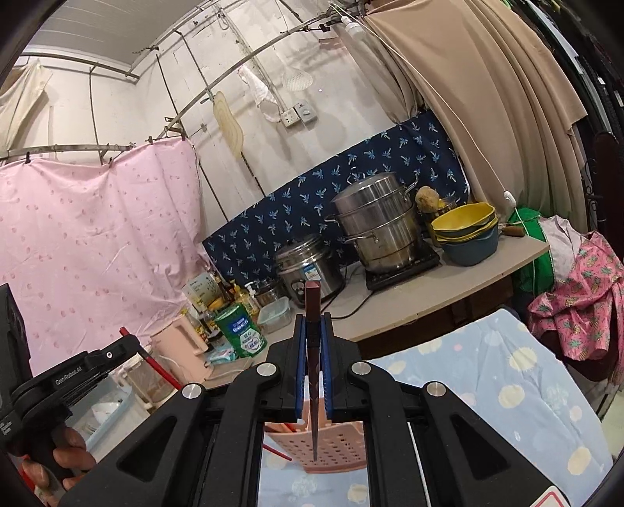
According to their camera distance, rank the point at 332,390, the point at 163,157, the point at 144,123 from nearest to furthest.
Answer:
the point at 332,390 → the point at 163,157 → the point at 144,123

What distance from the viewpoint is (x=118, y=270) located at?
753 mm

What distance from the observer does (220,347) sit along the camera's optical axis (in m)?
0.952

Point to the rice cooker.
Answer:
(308, 269)

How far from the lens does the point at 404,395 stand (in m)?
0.069

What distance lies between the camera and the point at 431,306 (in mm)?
595

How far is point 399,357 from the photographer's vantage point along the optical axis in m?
0.511

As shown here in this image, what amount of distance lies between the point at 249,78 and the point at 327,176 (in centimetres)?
65.0

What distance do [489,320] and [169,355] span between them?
0.951 meters

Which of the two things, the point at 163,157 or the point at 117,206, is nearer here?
the point at 117,206

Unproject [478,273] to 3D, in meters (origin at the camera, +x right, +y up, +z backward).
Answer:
(0.486, -0.035, -0.594)

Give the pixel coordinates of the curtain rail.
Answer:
(261, 49)

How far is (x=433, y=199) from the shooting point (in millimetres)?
824

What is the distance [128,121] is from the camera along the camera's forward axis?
1.220 metres

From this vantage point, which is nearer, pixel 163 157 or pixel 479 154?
pixel 479 154

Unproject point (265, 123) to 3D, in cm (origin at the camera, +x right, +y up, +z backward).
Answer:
(-26.9, 76.6, -116.6)

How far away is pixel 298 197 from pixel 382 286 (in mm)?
602

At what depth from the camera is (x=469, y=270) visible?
63.7cm

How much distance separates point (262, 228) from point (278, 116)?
0.576 meters
